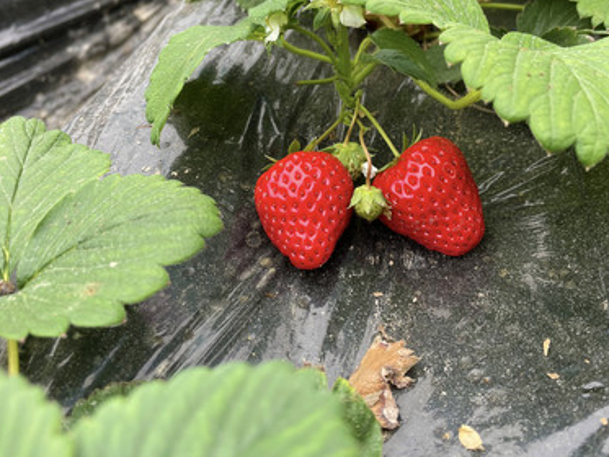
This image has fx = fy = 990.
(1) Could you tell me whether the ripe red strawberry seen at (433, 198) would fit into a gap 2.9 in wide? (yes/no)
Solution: Yes
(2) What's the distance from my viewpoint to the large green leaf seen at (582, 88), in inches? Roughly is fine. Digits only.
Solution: 11
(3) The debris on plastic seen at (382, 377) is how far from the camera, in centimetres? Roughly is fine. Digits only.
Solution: 32
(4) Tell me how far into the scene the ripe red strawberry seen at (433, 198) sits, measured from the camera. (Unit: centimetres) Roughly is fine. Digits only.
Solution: 34
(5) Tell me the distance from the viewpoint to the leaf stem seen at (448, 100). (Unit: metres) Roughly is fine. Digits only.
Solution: 0.37
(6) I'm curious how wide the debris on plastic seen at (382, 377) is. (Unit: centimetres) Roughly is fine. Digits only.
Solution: 2
